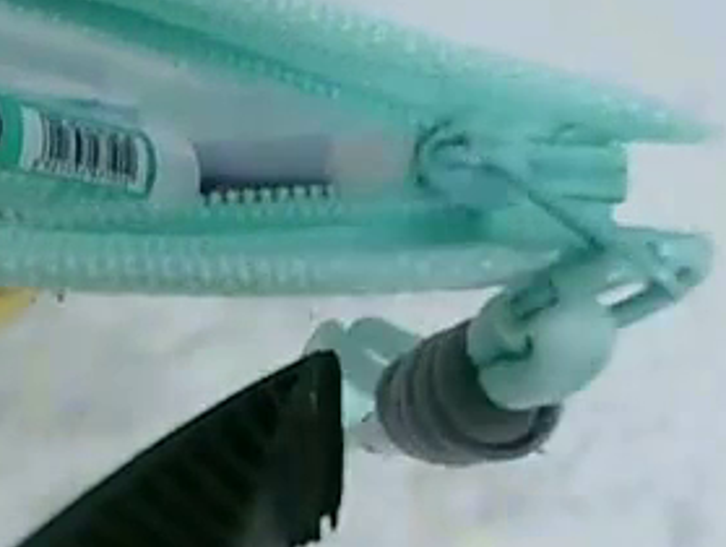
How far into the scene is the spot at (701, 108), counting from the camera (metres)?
0.349
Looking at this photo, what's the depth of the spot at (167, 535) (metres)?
0.107
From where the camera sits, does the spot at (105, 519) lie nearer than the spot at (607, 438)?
yes
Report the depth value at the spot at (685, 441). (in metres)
0.321
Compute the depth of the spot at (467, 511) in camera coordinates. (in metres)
0.302
